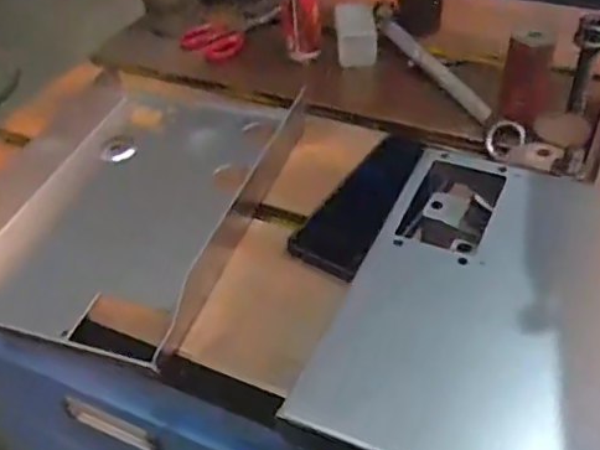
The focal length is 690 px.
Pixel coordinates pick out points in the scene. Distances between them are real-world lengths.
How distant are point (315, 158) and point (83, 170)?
0.732 ft

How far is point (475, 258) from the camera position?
14.25 inches

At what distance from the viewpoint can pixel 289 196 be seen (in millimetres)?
620

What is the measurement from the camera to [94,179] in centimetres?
66.5

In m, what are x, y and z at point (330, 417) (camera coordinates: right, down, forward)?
(0.014, 0.086, 0.309)

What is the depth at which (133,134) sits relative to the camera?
0.70 m

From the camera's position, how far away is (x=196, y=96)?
73.2 centimetres

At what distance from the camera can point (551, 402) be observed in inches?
11.78

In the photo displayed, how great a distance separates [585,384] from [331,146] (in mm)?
401

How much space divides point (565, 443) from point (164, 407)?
36.6 cm

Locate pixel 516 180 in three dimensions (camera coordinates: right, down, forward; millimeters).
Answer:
(128, -26, 404)

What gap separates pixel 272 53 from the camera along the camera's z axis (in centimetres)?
85.6

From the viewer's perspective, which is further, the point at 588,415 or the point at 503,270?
the point at 503,270

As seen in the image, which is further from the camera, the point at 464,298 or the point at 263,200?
the point at 263,200

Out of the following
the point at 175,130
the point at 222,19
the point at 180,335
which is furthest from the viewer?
the point at 222,19

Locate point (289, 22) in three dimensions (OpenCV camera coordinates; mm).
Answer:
(-12, -226, 766)

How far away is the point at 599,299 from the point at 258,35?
1.983 ft

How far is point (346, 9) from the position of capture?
78.1 centimetres

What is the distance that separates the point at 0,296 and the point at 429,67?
0.46 m

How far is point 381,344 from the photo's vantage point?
33.0 cm

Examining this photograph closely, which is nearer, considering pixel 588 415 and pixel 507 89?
pixel 588 415

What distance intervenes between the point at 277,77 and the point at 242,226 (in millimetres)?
350

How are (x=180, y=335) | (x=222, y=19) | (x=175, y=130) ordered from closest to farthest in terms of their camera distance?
(x=180, y=335)
(x=175, y=130)
(x=222, y=19)
